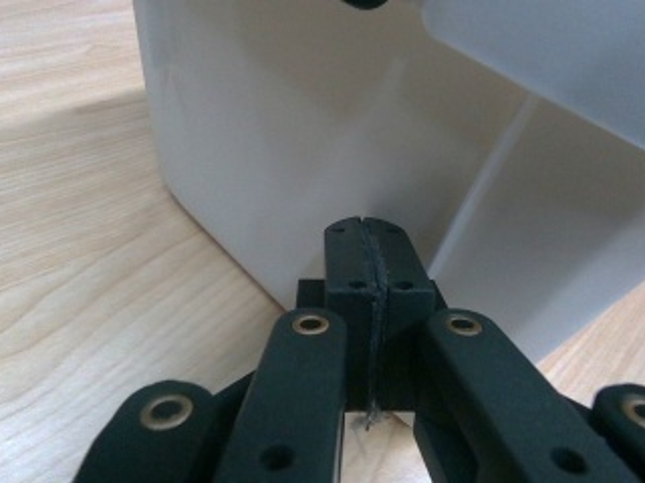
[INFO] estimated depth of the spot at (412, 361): 0.081 meters
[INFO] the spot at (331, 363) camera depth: 0.064 meters
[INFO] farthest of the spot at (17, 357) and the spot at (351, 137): the spot at (17, 357)
